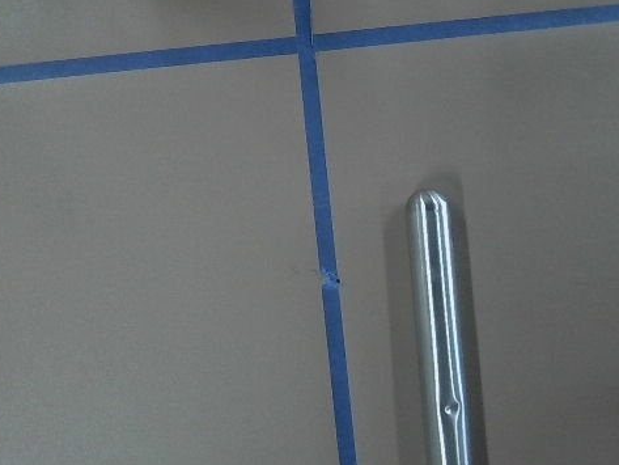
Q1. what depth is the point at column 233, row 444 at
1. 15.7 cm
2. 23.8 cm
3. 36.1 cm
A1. 3

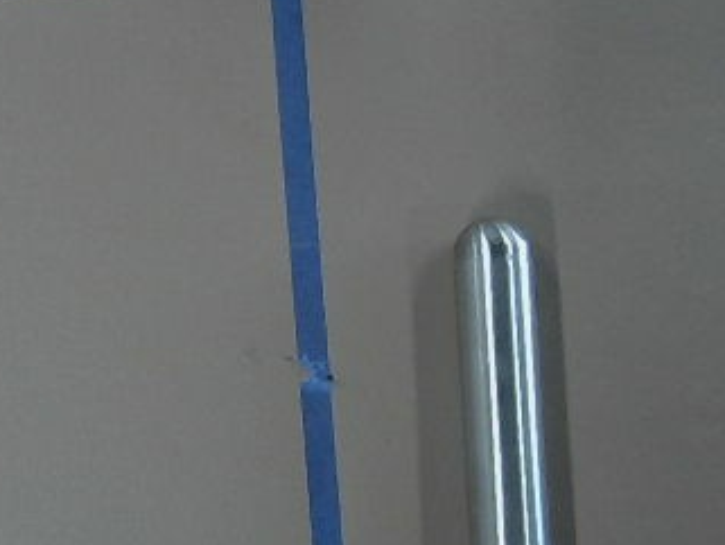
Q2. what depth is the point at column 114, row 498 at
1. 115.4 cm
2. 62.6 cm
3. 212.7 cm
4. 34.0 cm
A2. 4

